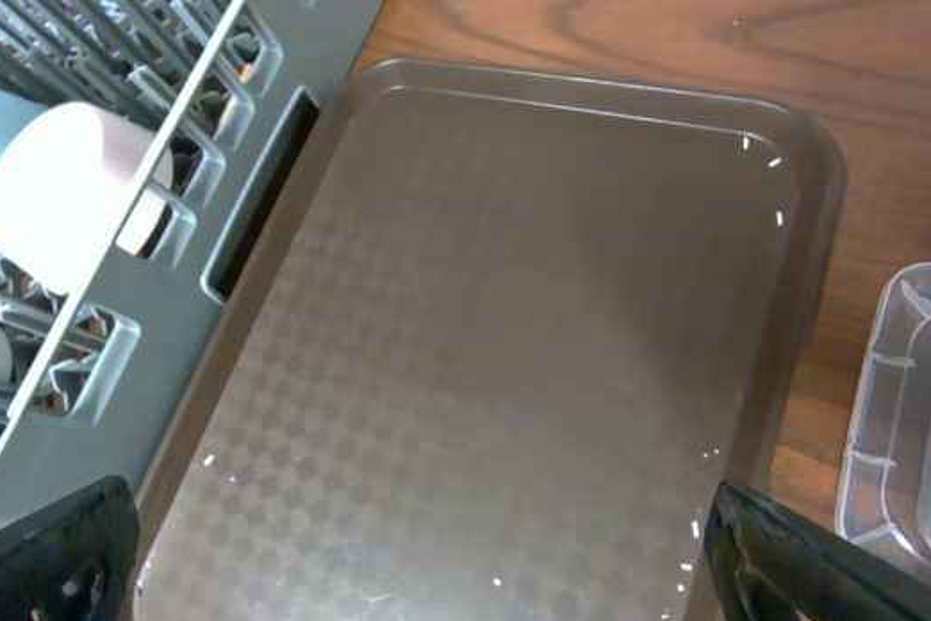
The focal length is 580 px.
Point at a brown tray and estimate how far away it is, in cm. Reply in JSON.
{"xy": [528, 286], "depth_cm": 31.8}
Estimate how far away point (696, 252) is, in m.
0.296
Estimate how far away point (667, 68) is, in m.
0.336
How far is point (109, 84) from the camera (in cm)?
43.1
